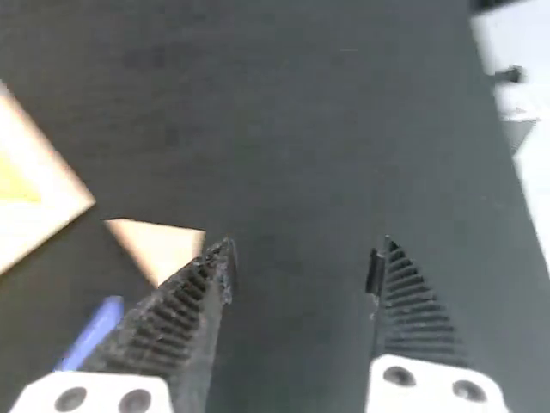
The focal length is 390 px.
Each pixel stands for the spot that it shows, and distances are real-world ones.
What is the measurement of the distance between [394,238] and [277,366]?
11.1 cm

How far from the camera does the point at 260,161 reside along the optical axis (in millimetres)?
197

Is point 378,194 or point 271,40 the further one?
point 378,194

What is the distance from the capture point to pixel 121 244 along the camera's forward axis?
0.521 feet

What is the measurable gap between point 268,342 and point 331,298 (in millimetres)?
46

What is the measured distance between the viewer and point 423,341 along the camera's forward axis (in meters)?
0.085

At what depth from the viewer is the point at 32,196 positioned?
0.137m

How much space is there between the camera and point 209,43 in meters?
0.182

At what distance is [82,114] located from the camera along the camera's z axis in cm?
15.2

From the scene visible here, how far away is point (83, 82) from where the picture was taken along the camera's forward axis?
0.152 metres

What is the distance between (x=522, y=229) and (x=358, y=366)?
0.220 metres

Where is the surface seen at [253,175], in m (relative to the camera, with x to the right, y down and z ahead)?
(-0.008, -0.013, 0.194)

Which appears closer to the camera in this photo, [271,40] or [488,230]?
[271,40]

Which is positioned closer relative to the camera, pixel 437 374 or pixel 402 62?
pixel 437 374

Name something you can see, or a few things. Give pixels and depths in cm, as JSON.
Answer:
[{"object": "pale wooden triangle", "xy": [155, 239], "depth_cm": 16.2}]

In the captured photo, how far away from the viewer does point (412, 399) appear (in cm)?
7.0

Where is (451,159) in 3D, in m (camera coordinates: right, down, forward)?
(0.134, -0.030, 0.288)

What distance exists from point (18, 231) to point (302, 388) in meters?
0.155
